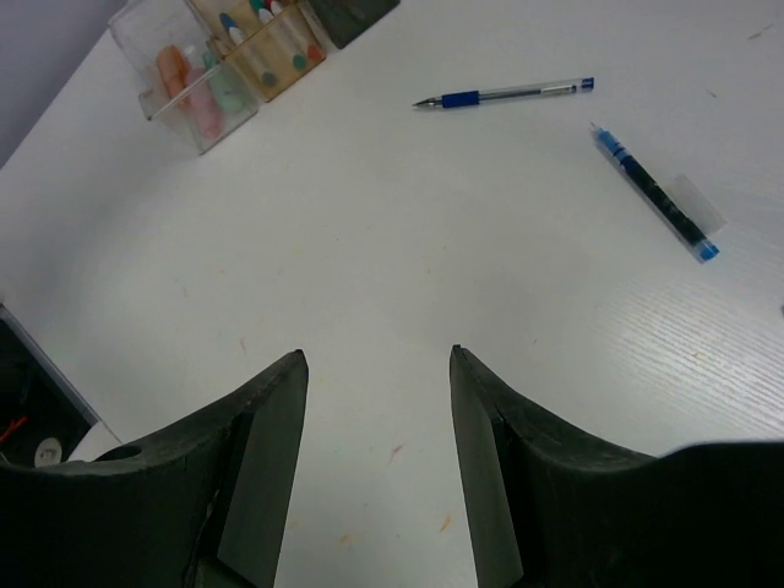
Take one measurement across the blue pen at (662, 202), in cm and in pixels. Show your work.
Actual size ~ 12.2 cm
Edges: (592, 125), (712, 258)
Size in pixels = sqrt((712 - 592)**2 + (258 - 125)**2) = 179 px
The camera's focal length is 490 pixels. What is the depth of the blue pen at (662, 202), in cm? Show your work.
Depth = focal length * actual size / size in pixels = 490 * 12.2 / 179 = 33.4 cm
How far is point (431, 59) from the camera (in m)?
0.407
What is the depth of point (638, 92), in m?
0.338
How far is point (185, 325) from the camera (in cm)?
40.6
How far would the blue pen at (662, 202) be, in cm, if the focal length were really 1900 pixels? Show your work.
Depth = focal length * actual size / size in pixels = 1900 * 12.2 / 179 = 129.5 cm
